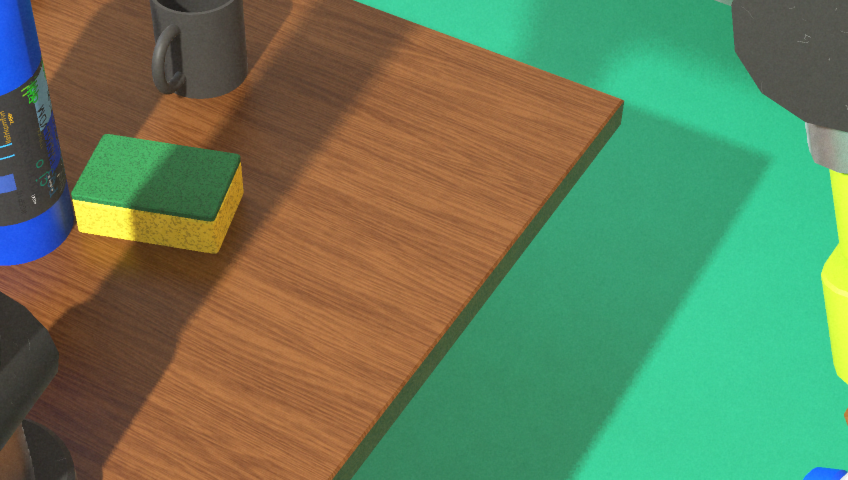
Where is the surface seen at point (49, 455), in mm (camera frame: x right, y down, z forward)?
(-234, 135, 928)

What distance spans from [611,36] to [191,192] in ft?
4.362

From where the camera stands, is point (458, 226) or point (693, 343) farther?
point (693, 343)

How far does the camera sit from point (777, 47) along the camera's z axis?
51.6 centimetres

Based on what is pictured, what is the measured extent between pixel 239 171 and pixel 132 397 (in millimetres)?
207

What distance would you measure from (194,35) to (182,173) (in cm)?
13.8

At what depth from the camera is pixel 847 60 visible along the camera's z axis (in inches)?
20.05

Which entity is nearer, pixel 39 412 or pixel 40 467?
pixel 40 467

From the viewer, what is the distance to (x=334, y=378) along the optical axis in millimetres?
1022

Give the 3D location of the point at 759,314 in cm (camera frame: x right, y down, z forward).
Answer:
(42.9, 9.5, 189.9)

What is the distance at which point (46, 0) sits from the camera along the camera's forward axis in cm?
132.3

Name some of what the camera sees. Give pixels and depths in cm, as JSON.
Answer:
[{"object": "sponge", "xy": [158, 193], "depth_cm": 109.0}]

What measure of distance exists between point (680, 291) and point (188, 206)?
0.986 metres

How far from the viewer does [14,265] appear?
3.580ft

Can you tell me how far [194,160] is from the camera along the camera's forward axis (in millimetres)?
1117

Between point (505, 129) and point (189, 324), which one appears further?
point (505, 129)

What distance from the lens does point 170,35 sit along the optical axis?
1.170m

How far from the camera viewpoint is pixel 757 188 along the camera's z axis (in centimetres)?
206.7
